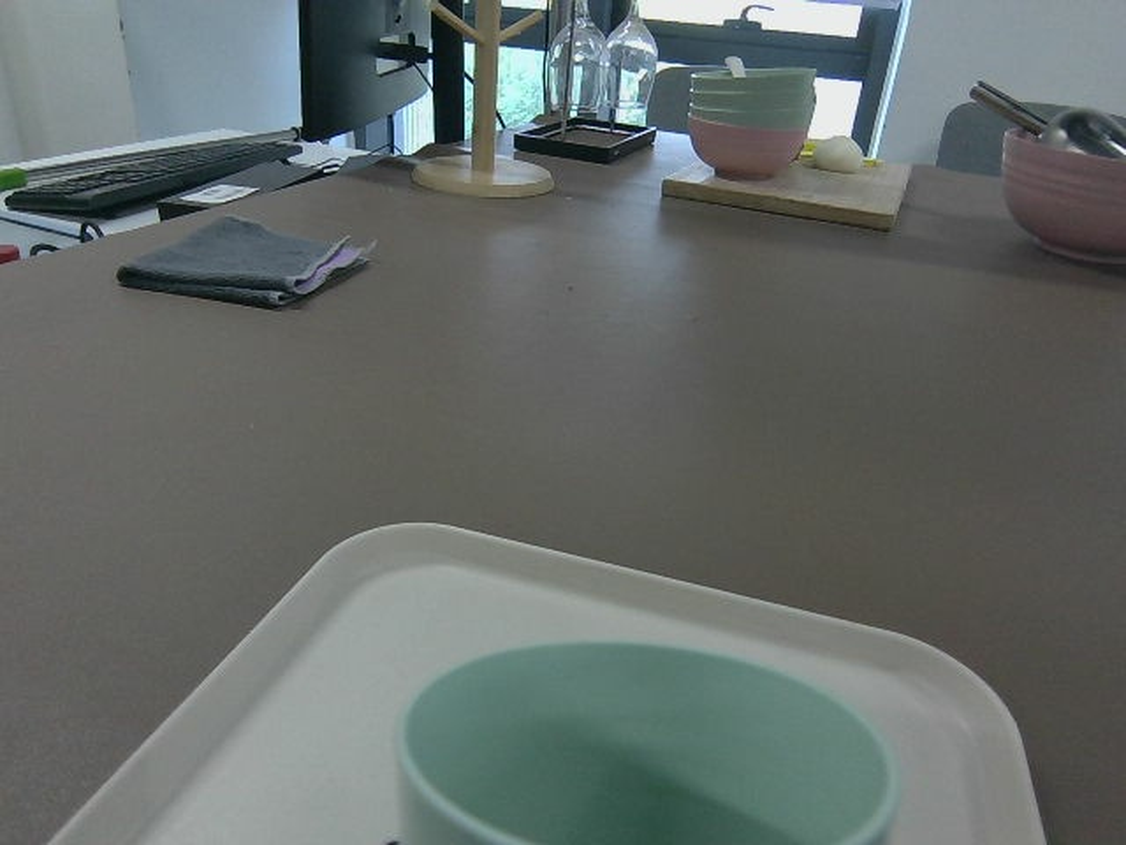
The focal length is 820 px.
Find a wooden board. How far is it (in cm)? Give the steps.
Location: (866, 198)
Opposite edges: (670, 175), (901, 198)
Apparent size = √((901 - 670)² + (198 - 175)²) = 232 px
Physical size ≈ 24.1 cm
Depth = focal length · physical size / apparent size = 820 · 24.1 / 232 = 85.2 cm
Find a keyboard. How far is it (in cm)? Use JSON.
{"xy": [102, 192], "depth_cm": 97.5}
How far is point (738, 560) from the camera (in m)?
0.307
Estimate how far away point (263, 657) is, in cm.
23.8
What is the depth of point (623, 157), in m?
1.029
